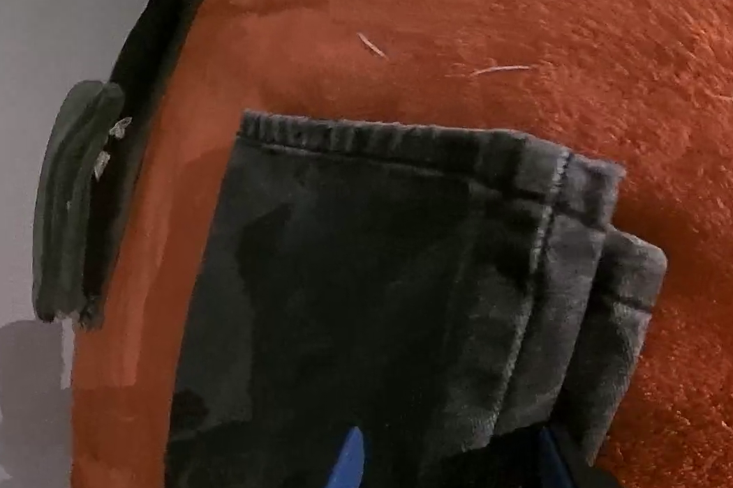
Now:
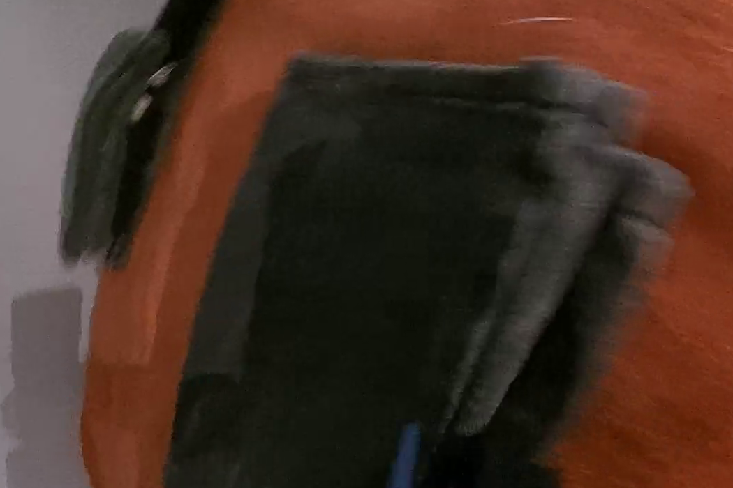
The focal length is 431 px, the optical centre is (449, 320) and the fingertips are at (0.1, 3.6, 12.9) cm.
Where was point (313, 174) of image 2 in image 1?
[275, 243]
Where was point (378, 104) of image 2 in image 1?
[336, 169]
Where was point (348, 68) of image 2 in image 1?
[302, 128]
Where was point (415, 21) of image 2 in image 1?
[371, 72]
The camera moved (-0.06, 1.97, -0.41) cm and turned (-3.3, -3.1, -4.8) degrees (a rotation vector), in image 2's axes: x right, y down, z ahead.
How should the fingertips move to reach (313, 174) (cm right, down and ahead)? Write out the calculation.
Match in image 1: (275, 243)
Lens distortion: too large to triangulate
Estimated depth ~ 19.4 cm
Right of the camera ~ -6.7 cm
Down from the camera ~ -7.1 cm
From the fingertips = (right, down, depth) - fingertips = (-6.7, -7.1, 19.4) - (0.1, 3.6, 12.9) = (-6.8, -10.7, 6.5) cm
Between the fingers? no
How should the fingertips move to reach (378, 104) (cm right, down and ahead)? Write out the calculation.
Match in image 1: (336, 169)
Lens distortion: too large to triangulate
Estimated depth ~ 17.5 cm
Right of the camera ~ -3.2 cm
Down from the camera ~ -9.7 cm
From the fingertips = (right, down, depth) - fingertips = (-3.2, -9.7, 17.5) - (0.1, 3.6, 12.9) = (-3.3, -13.3, 4.6) cm
Between the fingers? no
